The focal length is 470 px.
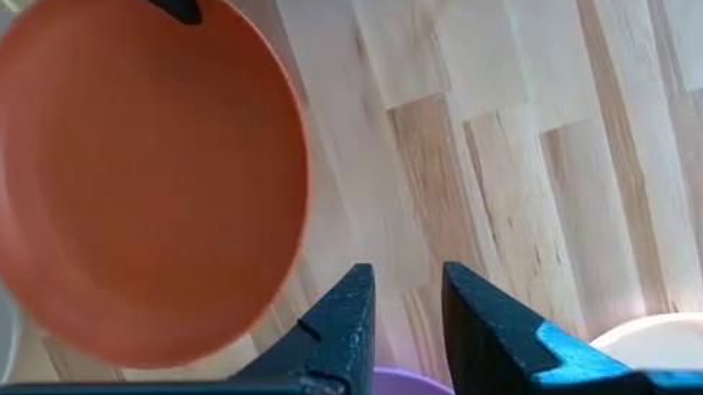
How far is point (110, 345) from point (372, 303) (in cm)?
21.1

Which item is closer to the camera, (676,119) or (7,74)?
(7,74)

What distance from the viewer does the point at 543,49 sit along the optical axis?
0.29 m

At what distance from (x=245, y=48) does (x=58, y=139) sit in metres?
0.12

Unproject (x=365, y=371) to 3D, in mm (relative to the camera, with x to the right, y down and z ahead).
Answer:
(2, 27, 74)

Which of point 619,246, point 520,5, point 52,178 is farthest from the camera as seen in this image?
point 619,246

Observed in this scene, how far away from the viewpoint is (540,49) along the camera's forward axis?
0.966 feet

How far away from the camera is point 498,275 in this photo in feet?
1.04

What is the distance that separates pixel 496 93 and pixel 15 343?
0.36 meters

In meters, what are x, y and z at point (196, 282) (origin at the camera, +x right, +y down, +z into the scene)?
(-0.083, 0.046, 0.254)

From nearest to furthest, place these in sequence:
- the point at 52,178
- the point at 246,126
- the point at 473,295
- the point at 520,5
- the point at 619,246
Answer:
the point at 473,295 < the point at 246,126 < the point at 52,178 < the point at 520,5 < the point at 619,246

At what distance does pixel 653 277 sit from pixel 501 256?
0.11m

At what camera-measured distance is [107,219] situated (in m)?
0.26

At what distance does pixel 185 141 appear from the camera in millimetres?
254

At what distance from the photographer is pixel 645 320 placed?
31.6 cm

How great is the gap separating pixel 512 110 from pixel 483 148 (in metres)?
0.03

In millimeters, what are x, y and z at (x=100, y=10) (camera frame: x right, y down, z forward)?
(-126, -94, 240)

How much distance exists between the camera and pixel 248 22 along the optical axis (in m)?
0.21

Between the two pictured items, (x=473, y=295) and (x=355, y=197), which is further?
(x=355, y=197)

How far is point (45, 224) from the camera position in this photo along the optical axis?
0.26m

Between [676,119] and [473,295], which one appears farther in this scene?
[676,119]

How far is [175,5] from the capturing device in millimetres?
221

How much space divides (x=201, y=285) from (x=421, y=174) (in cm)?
15.0
